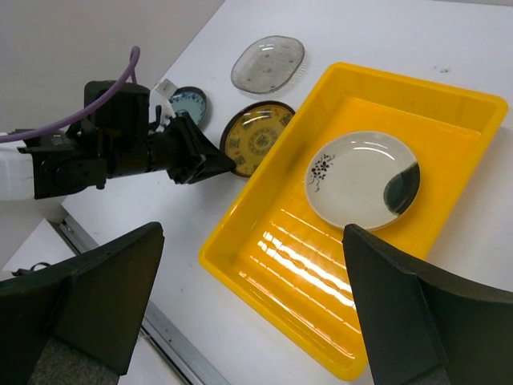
moving the gripper 200 mm forward: do the fingertips end up past the bin at <304, 257>?
(A) Yes
(B) No
Answer: (A) Yes
With the wrist camera held in place, toward which side should the cream plate at <362, 179> be moved to centre it horizontally in the image?
(A) left
(B) right
Answer: (A) left
Quick check: does the bin at <304, 257> need to move right to match the stationary gripper's horizontal position?
(A) Yes
(B) No
Answer: (B) No
